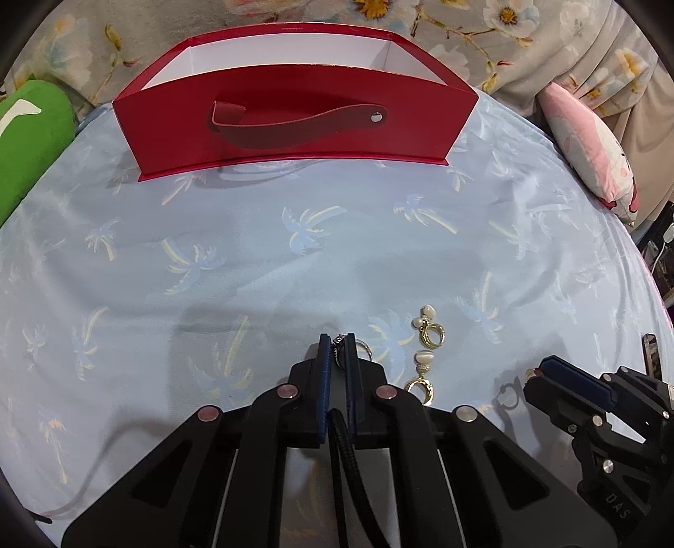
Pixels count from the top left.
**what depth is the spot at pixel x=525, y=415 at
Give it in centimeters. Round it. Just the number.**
11

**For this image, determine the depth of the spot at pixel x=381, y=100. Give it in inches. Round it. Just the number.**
7

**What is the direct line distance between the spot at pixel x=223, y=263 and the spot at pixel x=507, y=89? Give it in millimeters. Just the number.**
702

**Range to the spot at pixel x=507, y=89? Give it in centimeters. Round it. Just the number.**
40

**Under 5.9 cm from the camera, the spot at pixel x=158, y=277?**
No

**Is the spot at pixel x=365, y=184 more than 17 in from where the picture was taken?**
No

